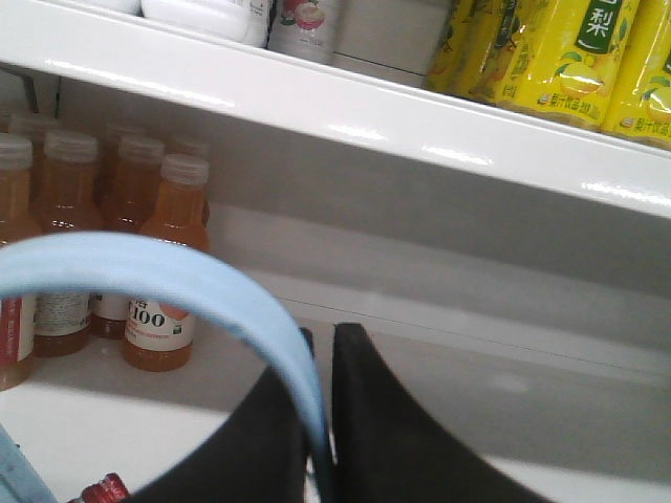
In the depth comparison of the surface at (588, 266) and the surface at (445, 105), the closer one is the surface at (445, 105).
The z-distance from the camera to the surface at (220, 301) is 3.5 inches.
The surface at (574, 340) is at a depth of 26.6 inches.
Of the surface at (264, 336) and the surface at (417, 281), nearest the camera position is the surface at (264, 336).
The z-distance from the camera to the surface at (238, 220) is 24.0 inches.
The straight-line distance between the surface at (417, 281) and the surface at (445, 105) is 17.2 inches.
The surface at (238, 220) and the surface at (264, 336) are 20.9 inches apart.
